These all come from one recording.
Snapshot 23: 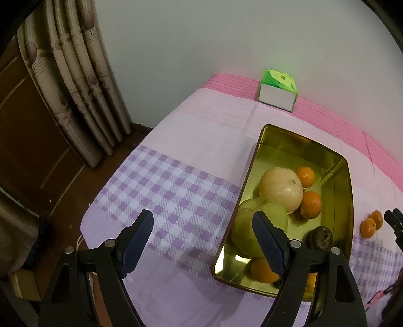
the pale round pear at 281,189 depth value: 17 cm
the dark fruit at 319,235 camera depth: 15 cm
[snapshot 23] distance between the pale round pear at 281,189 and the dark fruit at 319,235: 9 cm
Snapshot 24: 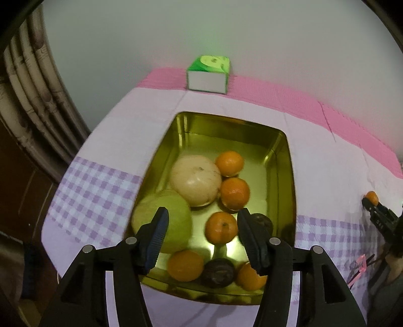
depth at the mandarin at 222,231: 16 cm
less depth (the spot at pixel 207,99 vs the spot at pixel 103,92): the spot at pixel 207,99
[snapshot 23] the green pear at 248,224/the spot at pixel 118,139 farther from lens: the spot at pixel 118,139
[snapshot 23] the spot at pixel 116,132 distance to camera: 93 cm
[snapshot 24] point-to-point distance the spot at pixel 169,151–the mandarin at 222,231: 14 cm
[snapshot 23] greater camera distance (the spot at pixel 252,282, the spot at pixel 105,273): the spot at pixel 252,282
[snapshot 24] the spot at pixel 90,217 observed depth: 19 cm
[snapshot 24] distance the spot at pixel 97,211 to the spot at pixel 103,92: 66 cm
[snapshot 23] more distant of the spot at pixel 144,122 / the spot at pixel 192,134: the spot at pixel 144,122
